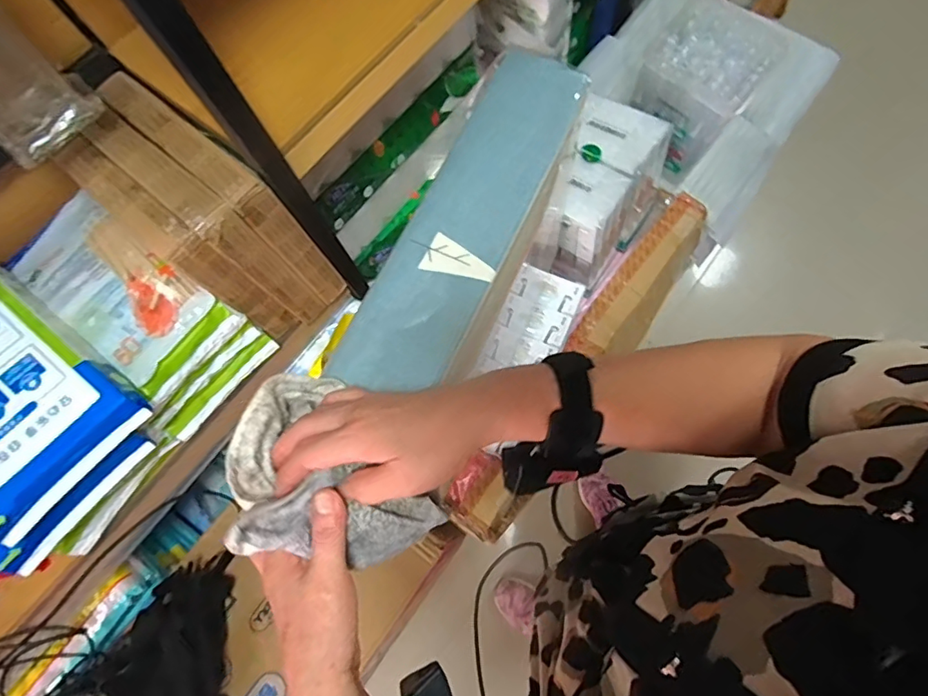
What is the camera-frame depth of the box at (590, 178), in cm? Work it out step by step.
Edges: (635, 108), (571, 280)
Actual size across the view ≈ 30.0 cm
Size in pixels = √((635 − 571)² + (280 − 108)²) = 184 px
Focal length ≈ 510 px
Depth = focal length × actual size ÷ size in pixels = 510 × 30.0 ÷ 184 = 83.2 cm
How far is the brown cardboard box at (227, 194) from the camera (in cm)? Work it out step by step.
Edges: (114, 76), (342, 293)
Actual size across the view ≈ 45.7 cm
Size in pixels = √((342 − 114)² + (293 − 76)²) = 315 px
Depth = focal length × actual size ÷ size in pixels = 510 × 45.7 ÷ 315 = 74.0 cm
